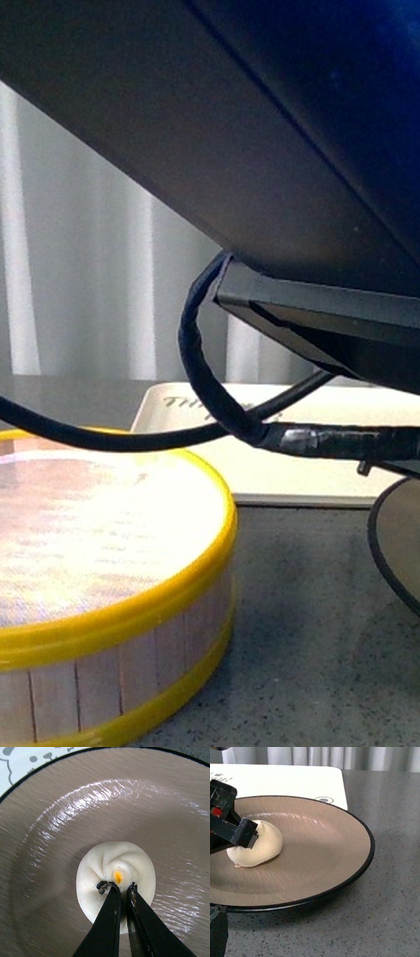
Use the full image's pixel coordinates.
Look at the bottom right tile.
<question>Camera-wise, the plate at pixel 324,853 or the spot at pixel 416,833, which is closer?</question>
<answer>plate at pixel 324,853</answer>
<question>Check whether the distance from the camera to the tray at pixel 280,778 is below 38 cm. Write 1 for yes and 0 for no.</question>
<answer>0</answer>
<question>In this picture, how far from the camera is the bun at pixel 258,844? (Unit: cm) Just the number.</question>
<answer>28.5</answer>
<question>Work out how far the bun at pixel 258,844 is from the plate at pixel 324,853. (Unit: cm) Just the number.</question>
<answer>7.5</answer>
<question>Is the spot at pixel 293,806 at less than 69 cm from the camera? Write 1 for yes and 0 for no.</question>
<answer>1</answer>
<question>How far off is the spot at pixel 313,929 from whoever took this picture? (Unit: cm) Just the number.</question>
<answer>25.8</answer>
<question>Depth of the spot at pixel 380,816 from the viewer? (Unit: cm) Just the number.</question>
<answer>47.5</answer>
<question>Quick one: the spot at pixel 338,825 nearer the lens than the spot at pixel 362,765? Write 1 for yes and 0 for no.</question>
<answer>1</answer>
